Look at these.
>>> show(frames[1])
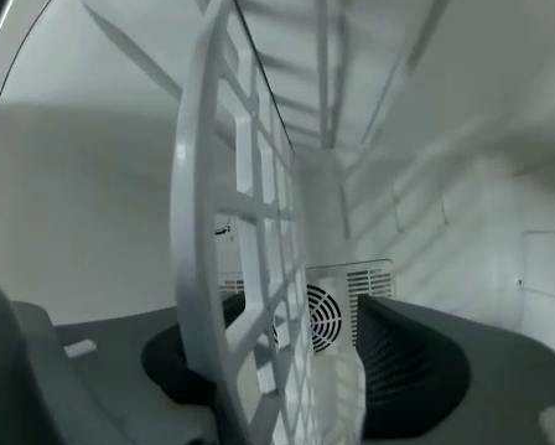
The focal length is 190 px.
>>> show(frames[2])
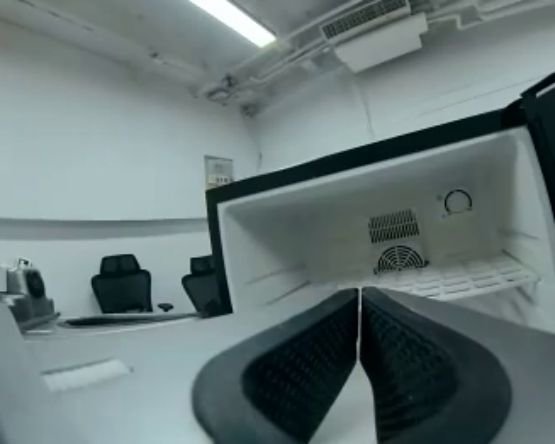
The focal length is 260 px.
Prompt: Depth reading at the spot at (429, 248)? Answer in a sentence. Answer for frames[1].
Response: The spot at (429, 248) sits about 0.168 m away.

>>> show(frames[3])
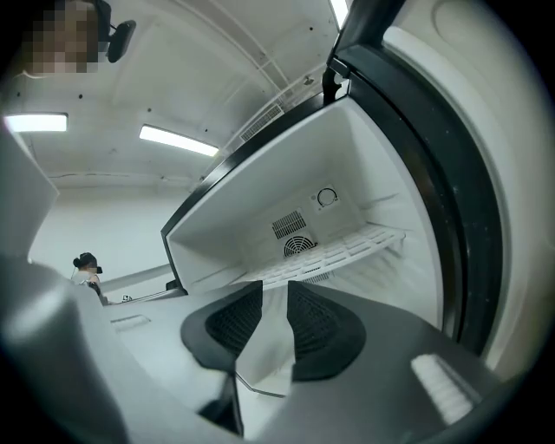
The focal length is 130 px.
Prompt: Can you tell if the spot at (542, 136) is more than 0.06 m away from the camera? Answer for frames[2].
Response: yes

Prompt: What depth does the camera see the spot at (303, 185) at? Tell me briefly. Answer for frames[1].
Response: Estimated at 0.201 m.

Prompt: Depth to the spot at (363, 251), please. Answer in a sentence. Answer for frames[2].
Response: That's 0.454 m.

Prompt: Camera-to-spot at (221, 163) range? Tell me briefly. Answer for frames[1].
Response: 0.199 m.

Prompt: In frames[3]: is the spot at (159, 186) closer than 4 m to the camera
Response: yes

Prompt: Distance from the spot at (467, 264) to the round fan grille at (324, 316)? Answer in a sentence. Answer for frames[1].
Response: My estimate is 0.182 m.

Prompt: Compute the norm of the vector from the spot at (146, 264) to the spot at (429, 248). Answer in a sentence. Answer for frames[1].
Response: The distance is about 0.299 m.

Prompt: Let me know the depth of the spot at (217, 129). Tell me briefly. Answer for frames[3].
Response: About 2.195 m from the camera.

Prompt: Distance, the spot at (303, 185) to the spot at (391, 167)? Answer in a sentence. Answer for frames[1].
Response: The distance is about 0.102 m.

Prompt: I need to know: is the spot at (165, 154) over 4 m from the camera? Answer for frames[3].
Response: no

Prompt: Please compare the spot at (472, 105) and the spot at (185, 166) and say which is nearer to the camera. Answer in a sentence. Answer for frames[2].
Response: Pretty sure it's the spot at (472, 105).

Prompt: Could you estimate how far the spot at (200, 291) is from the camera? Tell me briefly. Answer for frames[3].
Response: Around 0.234 m.

